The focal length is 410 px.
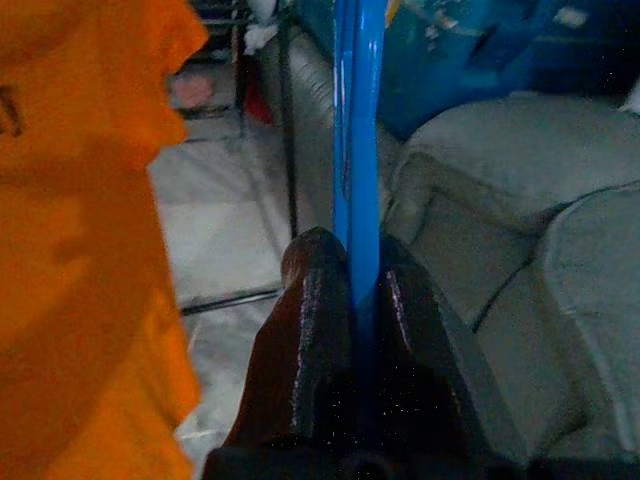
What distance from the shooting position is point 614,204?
1.186ft

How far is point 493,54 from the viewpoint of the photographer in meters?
0.514

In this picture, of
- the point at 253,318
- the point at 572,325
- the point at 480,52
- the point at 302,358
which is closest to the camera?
the point at 302,358

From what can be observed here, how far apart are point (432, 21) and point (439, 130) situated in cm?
13.4

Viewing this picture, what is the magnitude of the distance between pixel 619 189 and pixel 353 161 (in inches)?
15.92

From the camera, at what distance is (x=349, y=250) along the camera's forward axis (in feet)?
0.251

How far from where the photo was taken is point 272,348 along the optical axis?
0.207 ft

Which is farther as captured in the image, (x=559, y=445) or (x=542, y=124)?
(x=542, y=124)

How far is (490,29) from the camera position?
486 millimetres

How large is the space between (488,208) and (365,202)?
15.61 inches

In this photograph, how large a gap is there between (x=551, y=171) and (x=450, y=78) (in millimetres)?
201

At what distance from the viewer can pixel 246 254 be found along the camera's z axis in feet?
3.337

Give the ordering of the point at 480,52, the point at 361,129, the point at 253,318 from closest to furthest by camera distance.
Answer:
the point at 361,129, the point at 480,52, the point at 253,318

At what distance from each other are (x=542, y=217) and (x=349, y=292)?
380 mm

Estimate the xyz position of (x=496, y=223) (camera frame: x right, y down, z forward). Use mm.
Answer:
(189, -12, 438)

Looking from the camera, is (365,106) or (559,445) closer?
(365,106)

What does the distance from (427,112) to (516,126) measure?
136 mm

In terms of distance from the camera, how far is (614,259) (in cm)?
33.0

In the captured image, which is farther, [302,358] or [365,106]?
[365,106]

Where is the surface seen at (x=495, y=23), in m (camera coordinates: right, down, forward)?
(0.207, -0.253, 0.483)

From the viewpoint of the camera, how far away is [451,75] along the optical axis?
52.4 centimetres

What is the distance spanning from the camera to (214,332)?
866mm

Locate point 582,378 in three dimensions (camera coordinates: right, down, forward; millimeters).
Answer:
(214, 119, 332)
